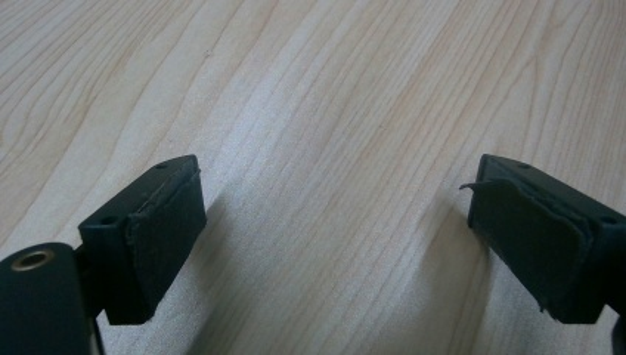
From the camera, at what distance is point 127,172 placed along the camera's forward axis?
0.106 metres

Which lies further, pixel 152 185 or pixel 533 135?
pixel 533 135

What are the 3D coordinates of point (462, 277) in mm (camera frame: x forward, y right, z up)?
(92, 43, -29)

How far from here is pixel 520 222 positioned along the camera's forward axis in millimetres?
73

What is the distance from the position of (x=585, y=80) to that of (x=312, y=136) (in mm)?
107

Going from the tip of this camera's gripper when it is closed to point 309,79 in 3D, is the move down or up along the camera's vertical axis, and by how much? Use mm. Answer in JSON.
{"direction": "up", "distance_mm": 39}

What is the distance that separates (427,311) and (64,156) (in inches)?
4.99

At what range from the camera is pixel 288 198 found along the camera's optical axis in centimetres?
10.2

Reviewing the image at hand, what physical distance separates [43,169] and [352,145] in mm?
104

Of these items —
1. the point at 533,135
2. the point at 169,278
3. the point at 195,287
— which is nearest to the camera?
the point at 169,278

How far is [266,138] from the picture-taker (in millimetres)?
111

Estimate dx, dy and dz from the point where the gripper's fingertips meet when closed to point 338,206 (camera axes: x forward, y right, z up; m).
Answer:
(-0.010, -0.002, -0.007)

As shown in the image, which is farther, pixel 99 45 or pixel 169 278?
pixel 99 45

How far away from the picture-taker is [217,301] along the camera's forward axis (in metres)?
0.090

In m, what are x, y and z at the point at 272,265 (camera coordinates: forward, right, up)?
(0.094, -0.012, -0.026)

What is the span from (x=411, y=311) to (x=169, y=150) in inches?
3.62

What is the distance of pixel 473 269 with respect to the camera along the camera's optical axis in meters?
0.093

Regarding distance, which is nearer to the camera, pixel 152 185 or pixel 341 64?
pixel 152 185

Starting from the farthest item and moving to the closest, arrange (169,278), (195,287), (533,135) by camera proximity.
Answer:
(533,135), (195,287), (169,278)

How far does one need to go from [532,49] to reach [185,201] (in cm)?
14.2

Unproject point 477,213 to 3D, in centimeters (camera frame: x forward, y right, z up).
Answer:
(9.2, 4.8, -1.0)

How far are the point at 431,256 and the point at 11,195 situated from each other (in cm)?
13.4

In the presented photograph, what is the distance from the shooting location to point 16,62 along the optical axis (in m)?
0.126

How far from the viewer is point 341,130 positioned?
0.113 meters

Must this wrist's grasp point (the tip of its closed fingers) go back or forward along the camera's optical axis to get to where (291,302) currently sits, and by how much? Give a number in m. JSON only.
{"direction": "back", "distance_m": 0.022}

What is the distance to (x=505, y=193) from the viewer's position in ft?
0.251

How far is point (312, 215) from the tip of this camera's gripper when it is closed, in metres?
0.018
